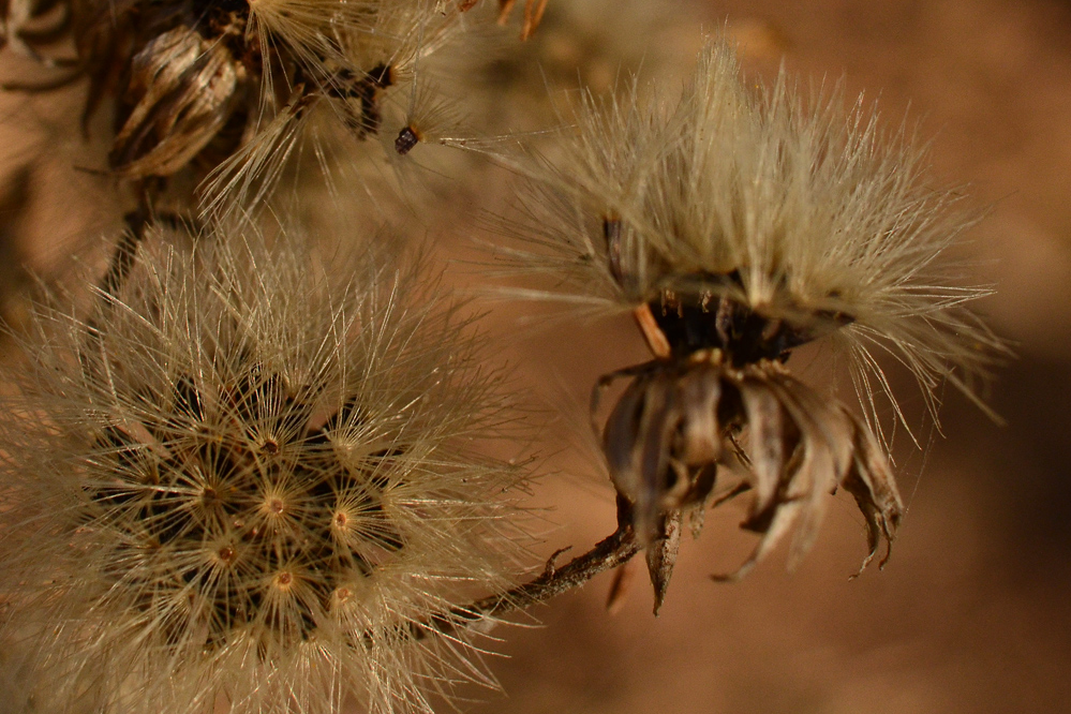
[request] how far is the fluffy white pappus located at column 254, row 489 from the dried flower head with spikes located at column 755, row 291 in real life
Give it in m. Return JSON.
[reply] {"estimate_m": 0.019}
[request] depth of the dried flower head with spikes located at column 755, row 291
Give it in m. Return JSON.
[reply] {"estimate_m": 0.040}
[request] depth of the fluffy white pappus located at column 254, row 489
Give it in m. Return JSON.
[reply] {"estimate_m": 0.045}
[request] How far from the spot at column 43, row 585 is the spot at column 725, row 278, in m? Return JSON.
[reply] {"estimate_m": 0.028}
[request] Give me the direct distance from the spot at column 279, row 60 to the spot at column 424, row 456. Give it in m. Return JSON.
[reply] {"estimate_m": 0.016}
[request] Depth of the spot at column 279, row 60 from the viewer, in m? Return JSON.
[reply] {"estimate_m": 0.049}
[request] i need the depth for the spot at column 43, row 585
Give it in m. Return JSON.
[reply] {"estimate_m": 0.048}
